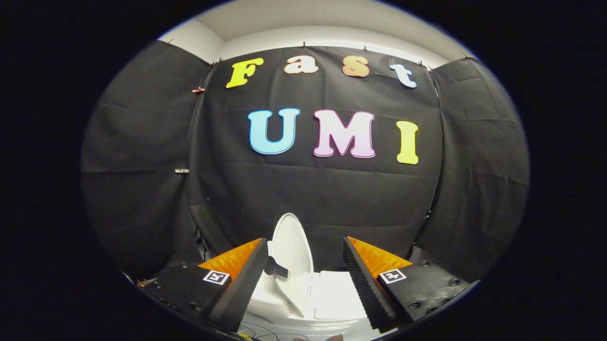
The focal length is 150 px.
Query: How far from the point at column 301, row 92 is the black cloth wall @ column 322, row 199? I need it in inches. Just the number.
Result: 30.8
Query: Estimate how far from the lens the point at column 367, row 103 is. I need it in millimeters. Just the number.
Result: 802
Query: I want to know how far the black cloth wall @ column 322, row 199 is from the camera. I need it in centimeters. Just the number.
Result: 88.9
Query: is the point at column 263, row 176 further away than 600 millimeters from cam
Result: Yes
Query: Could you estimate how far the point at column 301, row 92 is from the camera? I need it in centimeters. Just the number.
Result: 84.1
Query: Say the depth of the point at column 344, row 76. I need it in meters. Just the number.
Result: 0.798
